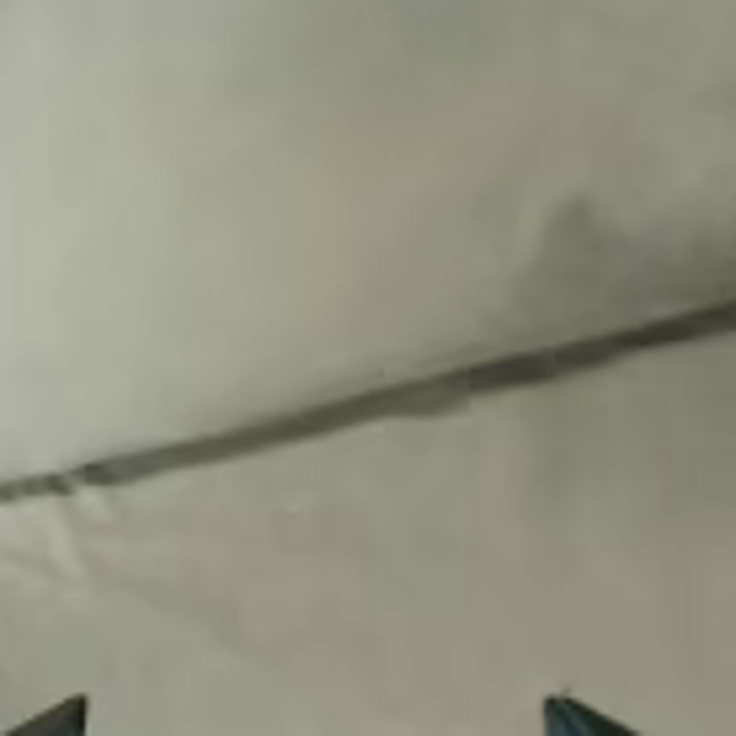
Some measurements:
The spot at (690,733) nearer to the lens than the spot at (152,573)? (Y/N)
Y
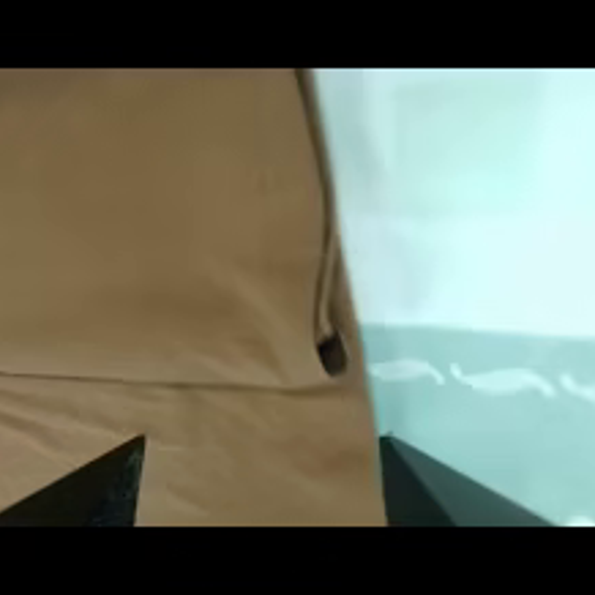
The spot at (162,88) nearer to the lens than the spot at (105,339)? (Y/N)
Y
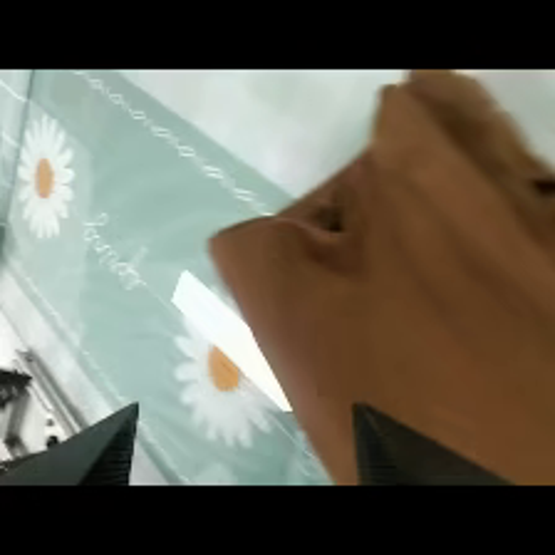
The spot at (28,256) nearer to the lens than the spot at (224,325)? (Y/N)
N
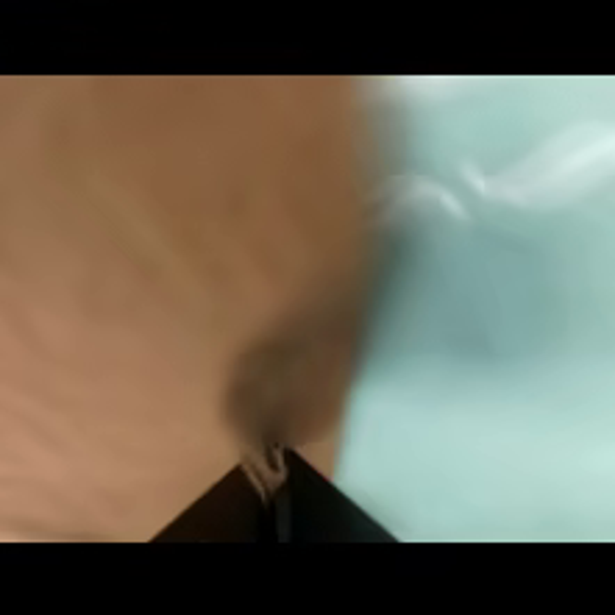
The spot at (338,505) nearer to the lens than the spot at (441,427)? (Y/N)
Y
